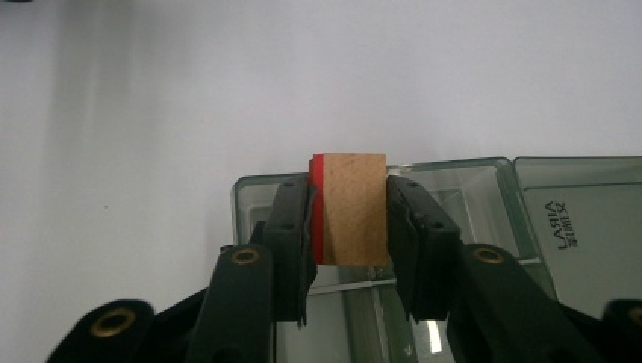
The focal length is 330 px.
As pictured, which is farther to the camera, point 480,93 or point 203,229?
point 480,93

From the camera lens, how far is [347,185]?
0.288 ft

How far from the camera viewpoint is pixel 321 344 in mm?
159

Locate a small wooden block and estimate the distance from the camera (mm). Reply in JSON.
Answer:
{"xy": [353, 198], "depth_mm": 87}

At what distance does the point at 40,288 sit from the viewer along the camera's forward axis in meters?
0.152

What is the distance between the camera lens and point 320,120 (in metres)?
0.198

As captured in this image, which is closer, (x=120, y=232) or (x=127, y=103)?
(x=120, y=232)

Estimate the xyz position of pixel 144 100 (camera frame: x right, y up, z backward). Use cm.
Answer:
(-10.1, 4.6, -18.8)

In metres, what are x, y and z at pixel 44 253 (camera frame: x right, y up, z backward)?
(-0.132, -0.035, -0.156)

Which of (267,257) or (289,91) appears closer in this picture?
(267,257)

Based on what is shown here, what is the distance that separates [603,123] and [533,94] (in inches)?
2.06

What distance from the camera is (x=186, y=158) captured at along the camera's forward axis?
18.0 cm

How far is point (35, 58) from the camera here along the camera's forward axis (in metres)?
0.187

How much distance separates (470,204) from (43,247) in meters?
0.224

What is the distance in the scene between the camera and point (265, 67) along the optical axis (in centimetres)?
20.5

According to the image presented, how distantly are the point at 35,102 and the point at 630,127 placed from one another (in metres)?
0.375

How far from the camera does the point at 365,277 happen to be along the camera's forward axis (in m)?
0.170

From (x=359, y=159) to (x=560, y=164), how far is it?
15.3 centimetres
